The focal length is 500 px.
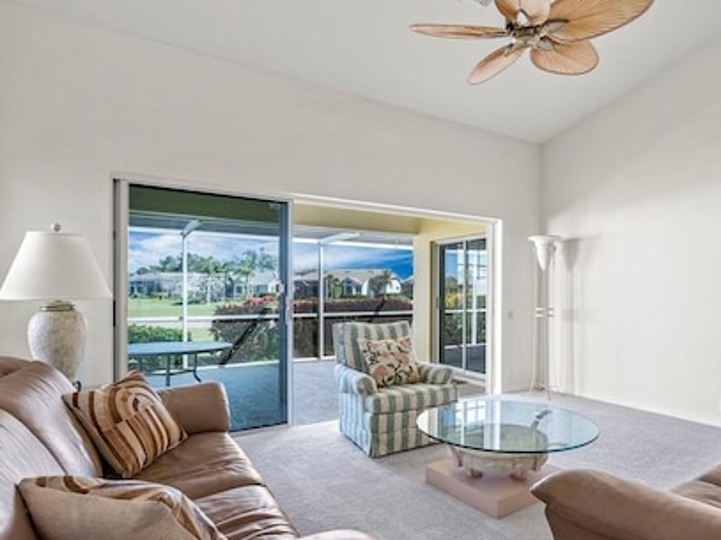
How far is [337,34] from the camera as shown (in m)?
3.82

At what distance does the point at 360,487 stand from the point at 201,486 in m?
1.30

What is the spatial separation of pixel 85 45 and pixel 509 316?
14.6 feet

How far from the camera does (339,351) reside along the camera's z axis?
420cm

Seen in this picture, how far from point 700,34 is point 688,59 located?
0.30 metres

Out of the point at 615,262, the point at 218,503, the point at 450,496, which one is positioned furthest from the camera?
the point at 615,262

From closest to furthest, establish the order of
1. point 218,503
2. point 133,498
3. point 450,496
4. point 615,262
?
1. point 133,498
2. point 218,503
3. point 450,496
4. point 615,262

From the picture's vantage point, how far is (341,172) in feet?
14.8

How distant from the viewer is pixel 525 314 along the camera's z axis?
5.59 meters

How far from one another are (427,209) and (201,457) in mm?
3360

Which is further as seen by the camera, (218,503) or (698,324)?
(698,324)

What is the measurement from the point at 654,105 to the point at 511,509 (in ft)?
13.3

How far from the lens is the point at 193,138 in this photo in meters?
3.95

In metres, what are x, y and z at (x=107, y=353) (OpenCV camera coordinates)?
(-1.70, 0.58, 3.70)

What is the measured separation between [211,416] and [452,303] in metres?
4.83

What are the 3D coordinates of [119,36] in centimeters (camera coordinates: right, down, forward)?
(-161, -160, 378)

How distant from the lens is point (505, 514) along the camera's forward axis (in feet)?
8.10

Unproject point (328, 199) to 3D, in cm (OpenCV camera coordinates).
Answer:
(-25, -61, 447)

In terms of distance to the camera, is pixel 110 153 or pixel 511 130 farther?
pixel 511 130

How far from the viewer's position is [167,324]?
163 inches

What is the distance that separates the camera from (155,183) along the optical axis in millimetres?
3893

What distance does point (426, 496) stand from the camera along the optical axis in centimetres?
278

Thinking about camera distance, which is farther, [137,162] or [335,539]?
[137,162]
